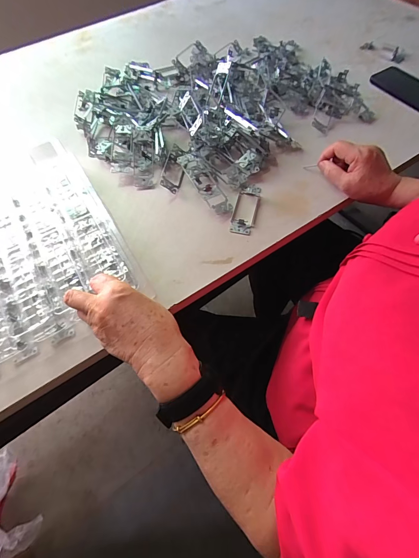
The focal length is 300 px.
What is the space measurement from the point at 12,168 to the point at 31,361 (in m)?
0.363

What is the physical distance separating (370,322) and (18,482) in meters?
1.166

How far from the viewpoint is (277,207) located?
504 millimetres

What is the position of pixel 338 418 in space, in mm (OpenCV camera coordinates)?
(103, 112, 237)

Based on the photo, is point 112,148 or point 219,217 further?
point 112,148

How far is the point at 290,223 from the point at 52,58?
0.755 metres

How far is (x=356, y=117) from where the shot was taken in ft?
1.922

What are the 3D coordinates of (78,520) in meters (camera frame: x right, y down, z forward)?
(-0.390, 0.722, 0.883)

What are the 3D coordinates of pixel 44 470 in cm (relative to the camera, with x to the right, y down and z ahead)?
(-53.0, 61.7, 95.0)

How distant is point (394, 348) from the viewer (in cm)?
21.5

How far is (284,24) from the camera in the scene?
75.7 centimetres

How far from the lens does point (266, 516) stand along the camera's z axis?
273mm

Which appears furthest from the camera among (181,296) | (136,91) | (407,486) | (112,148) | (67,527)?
(67,527)

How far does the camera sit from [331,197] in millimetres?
501

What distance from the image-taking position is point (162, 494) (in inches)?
38.23

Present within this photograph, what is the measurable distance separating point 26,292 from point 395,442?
1.447 ft

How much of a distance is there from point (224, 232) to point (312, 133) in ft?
0.941

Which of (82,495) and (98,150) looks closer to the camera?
(98,150)

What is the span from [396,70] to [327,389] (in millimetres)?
734

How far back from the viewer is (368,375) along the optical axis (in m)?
0.225

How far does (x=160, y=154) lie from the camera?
537 millimetres

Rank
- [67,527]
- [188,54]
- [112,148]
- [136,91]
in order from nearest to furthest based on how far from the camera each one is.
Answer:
[112,148], [136,91], [188,54], [67,527]

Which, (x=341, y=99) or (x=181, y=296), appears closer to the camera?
(x=181, y=296)
